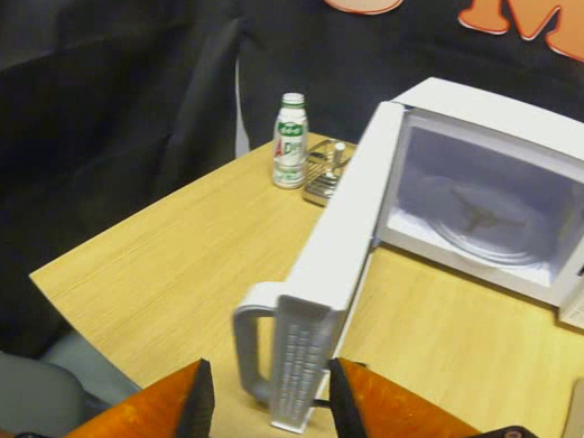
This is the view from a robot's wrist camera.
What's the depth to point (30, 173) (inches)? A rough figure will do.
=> 26 inches.
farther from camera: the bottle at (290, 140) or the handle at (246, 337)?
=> The bottle.
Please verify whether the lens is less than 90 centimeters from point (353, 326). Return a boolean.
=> True
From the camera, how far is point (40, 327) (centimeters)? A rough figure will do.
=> 83 centimeters.
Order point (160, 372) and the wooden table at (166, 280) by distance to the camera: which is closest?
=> Point (160, 372).
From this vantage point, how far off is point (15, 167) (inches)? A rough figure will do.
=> 25 inches.
